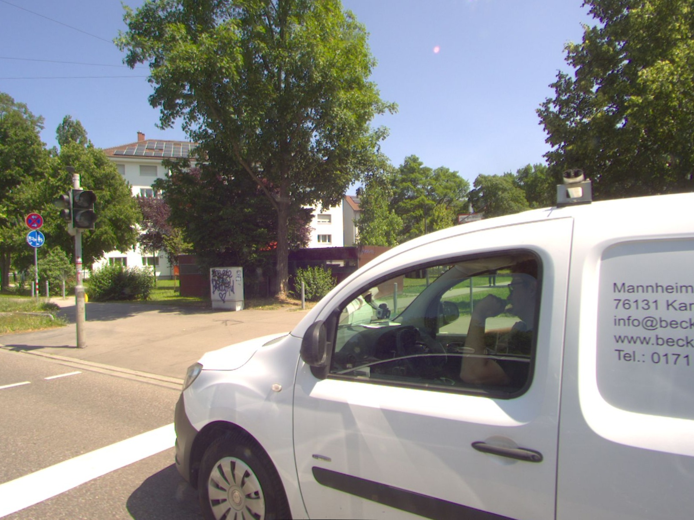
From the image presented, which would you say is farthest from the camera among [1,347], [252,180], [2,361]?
[252,180]

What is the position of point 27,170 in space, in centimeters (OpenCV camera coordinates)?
(-2570, -698, 3293)

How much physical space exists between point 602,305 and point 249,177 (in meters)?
15.2

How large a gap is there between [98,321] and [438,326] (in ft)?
37.2

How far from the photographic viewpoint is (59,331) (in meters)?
9.96

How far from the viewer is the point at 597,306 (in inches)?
58.6

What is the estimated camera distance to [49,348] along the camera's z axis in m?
8.14

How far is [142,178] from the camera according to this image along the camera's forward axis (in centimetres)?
5006

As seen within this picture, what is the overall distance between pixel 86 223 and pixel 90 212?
21 centimetres

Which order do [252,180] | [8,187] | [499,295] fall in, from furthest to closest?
[8,187] → [252,180] → [499,295]

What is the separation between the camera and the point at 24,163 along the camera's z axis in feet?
104

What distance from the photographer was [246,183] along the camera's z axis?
1523 cm

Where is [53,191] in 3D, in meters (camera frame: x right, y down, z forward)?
(-20.03, -4.50, 27.94)

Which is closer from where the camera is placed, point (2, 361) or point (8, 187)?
point (2, 361)

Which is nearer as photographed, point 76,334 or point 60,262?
point 76,334

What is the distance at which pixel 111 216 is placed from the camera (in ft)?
92.1

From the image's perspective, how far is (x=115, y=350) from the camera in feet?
25.4

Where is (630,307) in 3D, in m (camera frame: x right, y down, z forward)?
(0.95, 0.15, 1.49)

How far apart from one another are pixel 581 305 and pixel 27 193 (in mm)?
38192

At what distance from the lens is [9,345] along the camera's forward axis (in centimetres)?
857

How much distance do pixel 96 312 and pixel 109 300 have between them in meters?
5.45

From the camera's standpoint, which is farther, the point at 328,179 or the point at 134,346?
the point at 328,179

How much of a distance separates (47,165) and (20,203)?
3537 millimetres
